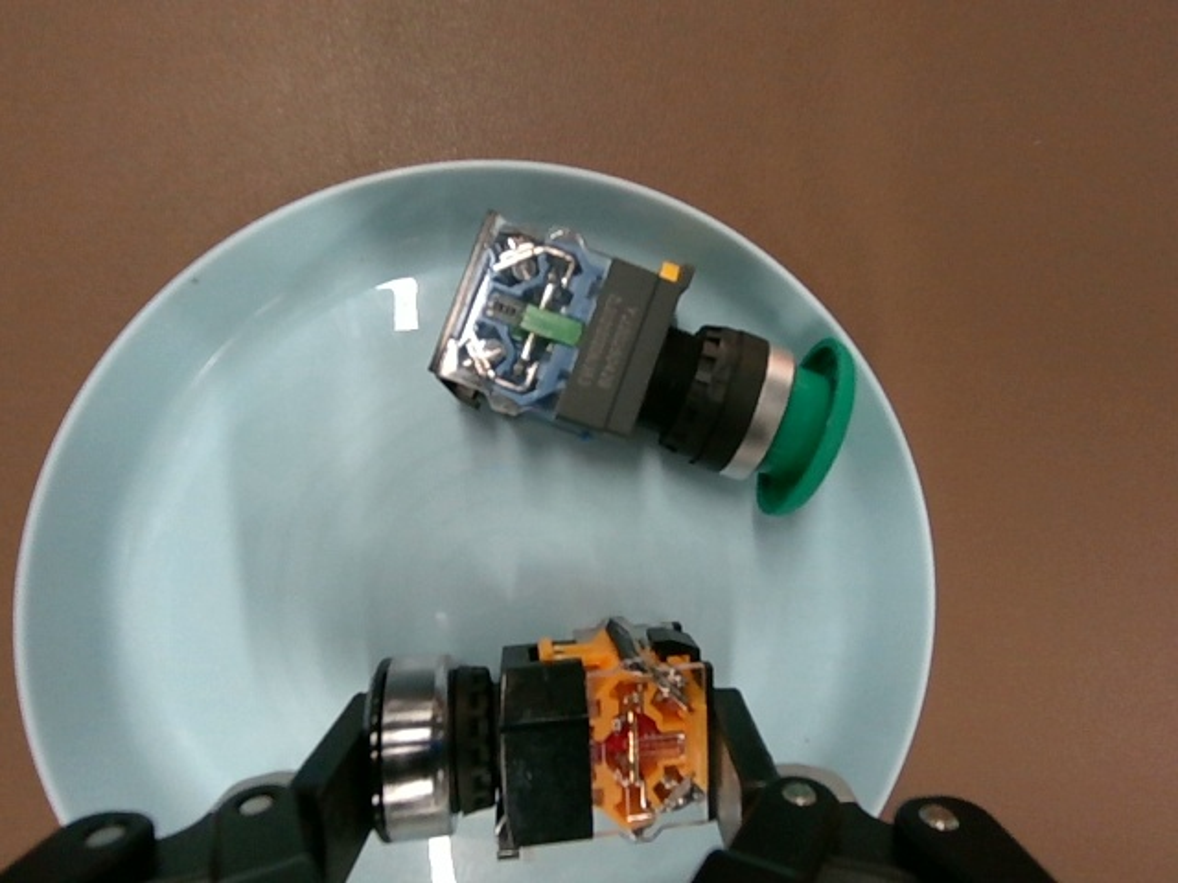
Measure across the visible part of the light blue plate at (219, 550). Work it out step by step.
Real span ≈ 17.4 cm
Edge pixels: (33, 505), (916, 479)
Span in the image = √((916 − 33)² + (505 − 479)²) = 883 px
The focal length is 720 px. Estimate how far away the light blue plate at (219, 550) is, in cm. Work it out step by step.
Depth = focal length × real span / span in the image = 720 × 17.4 / 883 = 14.2 cm
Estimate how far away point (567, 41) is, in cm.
16.1
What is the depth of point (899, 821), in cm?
10.3
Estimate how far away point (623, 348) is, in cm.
13.4
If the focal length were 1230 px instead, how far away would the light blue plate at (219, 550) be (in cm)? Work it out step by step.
Depth = focal length × real span / span in the image = 1230 × 17.4 / 883 = 24.2 cm
